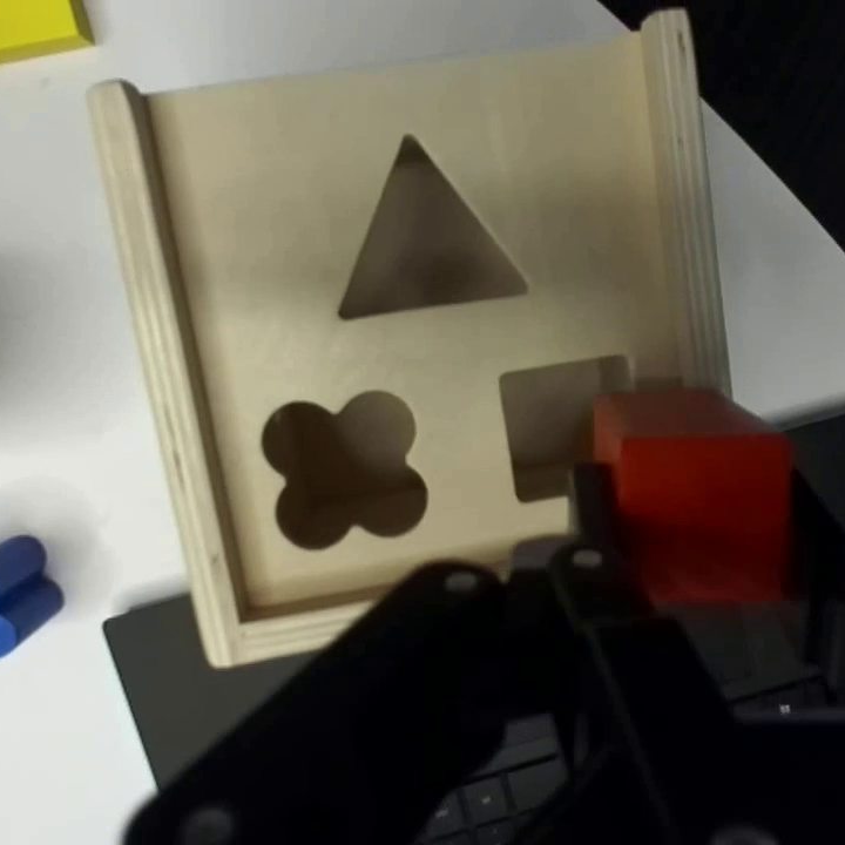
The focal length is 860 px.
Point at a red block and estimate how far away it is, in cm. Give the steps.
Location: (700, 499)
Endpoints: (615, 498), (792, 494)
Size in the image = √((792 - 615)² + (498 - 494)²) = 177 px
Actual size ≈ 3.1 cm
Depth = focal length × actual size / size in the image = 860 × 3.1 / 177 = 15.1 cm
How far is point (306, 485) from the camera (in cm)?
22.7
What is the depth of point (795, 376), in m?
0.361
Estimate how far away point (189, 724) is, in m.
0.350
